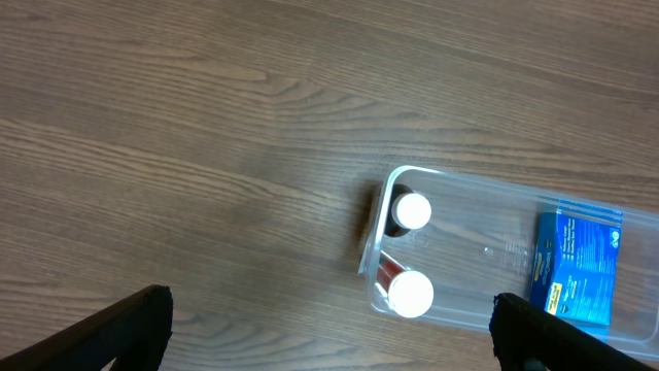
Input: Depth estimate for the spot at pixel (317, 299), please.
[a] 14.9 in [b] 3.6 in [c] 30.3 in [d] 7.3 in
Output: [a] 14.9 in
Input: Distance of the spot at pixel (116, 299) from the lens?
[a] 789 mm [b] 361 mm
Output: [b] 361 mm
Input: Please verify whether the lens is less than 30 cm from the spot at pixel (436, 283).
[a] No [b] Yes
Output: [a] No
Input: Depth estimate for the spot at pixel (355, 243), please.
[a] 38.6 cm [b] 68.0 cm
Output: [a] 38.6 cm
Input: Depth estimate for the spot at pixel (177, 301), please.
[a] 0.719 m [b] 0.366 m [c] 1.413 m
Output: [b] 0.366 m
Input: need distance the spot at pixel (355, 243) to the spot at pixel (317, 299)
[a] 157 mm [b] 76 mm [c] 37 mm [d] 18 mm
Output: [b] 76 mm
